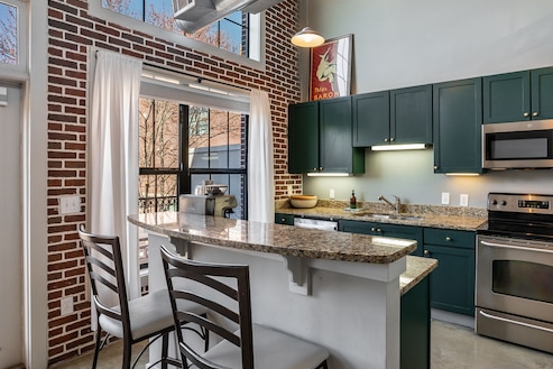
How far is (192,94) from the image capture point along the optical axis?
3.59 metres

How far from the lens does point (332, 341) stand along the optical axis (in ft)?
4.79

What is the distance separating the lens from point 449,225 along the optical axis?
9.97 ft

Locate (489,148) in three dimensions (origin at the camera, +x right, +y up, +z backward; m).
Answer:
(2.00, 0.34, -3.09)

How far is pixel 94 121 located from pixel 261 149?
1.80m

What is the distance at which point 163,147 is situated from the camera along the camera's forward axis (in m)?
3.51

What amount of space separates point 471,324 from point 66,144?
146 inches

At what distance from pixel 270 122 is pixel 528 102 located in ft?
8.73

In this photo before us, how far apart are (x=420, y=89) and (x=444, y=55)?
0.55 metres

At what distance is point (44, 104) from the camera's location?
8.54 ft

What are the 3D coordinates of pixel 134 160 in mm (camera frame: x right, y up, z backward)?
(-1183, 201, -3025)

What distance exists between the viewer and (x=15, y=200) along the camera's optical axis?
8.64ft

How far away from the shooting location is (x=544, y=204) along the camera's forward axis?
9.90 ft

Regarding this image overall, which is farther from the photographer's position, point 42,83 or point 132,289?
point 132,289

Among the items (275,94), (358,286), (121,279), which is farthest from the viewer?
(275,94)

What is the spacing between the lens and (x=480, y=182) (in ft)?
11.2

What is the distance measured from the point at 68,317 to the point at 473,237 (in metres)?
3.31

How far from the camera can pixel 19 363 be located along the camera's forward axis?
2.69 metres

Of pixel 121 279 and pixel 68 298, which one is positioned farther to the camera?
pixel 68 298

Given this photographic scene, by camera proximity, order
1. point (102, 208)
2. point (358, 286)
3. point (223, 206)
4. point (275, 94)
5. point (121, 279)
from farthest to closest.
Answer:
point (275, 94), point (102, 208), point (223, 206), point (121, 279), point (358, 286)

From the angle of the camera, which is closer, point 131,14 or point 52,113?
point 52,113

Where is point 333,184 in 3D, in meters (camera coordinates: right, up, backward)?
(0.78, 0.00, -4.59)

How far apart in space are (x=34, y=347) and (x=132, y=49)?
7.81 ft
